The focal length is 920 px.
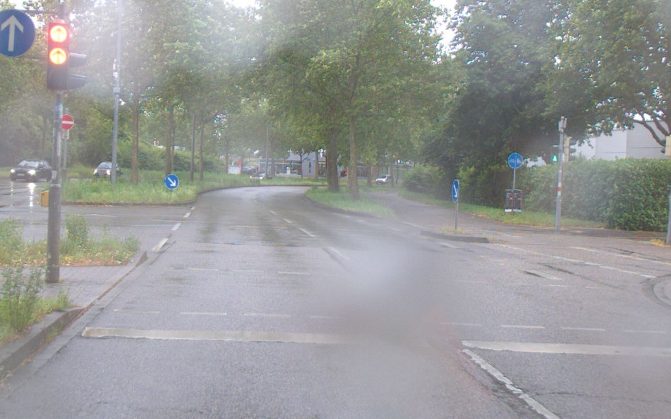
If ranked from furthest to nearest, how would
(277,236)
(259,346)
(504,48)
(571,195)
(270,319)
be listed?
(504,48) → (571,195) → (277,236) → (270,319) → (259,346)

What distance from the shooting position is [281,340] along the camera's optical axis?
8463mm

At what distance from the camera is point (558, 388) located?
7.29 metres

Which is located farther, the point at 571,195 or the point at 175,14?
the point at 175,14

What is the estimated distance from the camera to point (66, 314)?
28.7ft

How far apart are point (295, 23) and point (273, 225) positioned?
64.7 feet

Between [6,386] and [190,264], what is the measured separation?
8662mm

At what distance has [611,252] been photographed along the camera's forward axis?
22.6 m

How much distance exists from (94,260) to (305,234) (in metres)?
9.48

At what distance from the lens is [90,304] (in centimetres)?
1005

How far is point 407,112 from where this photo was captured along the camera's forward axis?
169 feet

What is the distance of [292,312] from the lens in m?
10.3

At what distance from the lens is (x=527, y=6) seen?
5066 cm

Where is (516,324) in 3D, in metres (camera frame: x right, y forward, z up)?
(1.97, 10.24, -1.19)

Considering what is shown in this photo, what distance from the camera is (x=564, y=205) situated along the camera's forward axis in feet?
132

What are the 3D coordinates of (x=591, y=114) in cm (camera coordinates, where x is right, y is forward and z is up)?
(1344, 4926, 482)

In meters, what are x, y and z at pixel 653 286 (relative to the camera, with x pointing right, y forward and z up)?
(5.27, 15.73, -1.20)

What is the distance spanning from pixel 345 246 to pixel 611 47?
20.9 metres

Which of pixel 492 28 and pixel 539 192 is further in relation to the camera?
pixel 492 28

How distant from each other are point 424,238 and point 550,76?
21420mm

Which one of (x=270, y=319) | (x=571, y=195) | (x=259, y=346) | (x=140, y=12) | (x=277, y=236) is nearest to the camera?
(x=259, y=346)

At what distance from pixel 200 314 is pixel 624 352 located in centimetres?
424

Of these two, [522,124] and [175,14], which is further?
[522,124]
